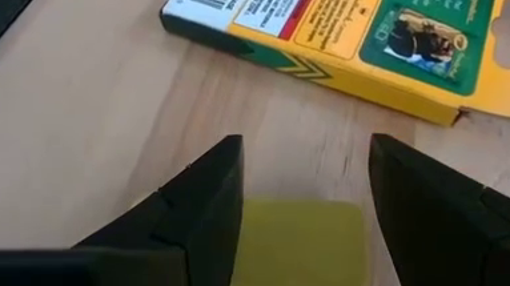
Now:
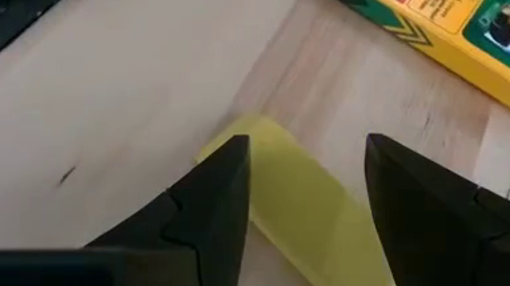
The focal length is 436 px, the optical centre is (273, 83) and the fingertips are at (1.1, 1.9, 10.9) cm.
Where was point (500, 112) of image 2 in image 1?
[424, 129]
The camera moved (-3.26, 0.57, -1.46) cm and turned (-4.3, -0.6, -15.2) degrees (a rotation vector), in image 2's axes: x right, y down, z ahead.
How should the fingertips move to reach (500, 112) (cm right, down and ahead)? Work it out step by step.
Same point in image 1: (424, 129)
Lens distortion: small
With the camera's turn undone = (424, 129) rotated by (4.3, 0.6, 15.2) degrees = (415, 135)
Disparity in x = 415 - 500 = -85 px
Pixels from centre = 415 - 273 = 142 px
Depth = (focal length * move right - pixels from centre * move ahead) / disparity = (436 * (-3.26) - 142 * (-1.46)) / (-85) = (-1421.36 - (-207.32)) / (-85) = -1214.04 / (-85) = 14.3 cm
Right of the camera = (x - centre x) * depth / focal length = (500 - 273) * 14.3 / 436 = 7.4 cm
Down from the camera = (y - centre y) * depth / focal length = (112 - 83) * 14.3 / 436 = 1.0 cm
From the fingertips = (right, down, depth) - fingertips = (7.4, 1.0, 14.3) - (1.1, 1.9, 10.9) = (6.3, -0.9, 3.4) cm
Would closing now pinch that exact spot? no
